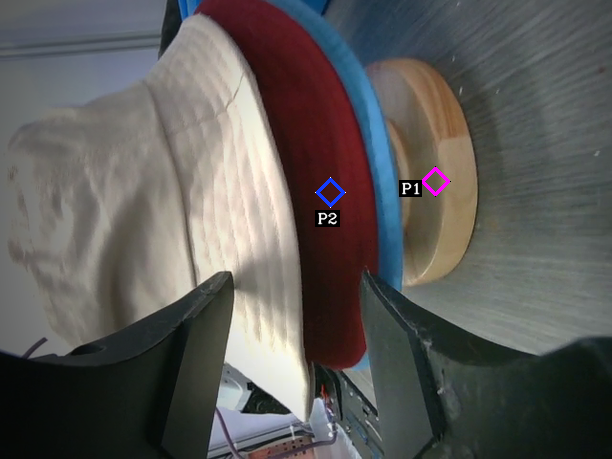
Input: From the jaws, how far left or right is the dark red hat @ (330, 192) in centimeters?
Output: right 1.4 centimeters
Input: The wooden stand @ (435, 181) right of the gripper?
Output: yes
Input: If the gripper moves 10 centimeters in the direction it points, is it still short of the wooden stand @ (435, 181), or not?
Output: no
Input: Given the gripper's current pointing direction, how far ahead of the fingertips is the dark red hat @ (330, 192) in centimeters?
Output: 2.3 centimeters
